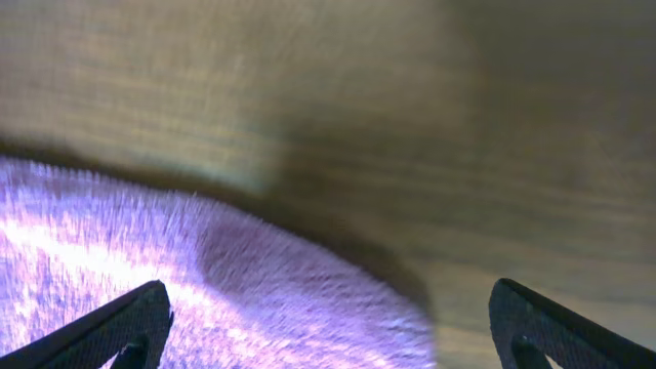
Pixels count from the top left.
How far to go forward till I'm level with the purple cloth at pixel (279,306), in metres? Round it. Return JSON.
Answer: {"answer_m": 0.03}
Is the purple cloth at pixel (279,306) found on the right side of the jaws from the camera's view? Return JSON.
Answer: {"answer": false}
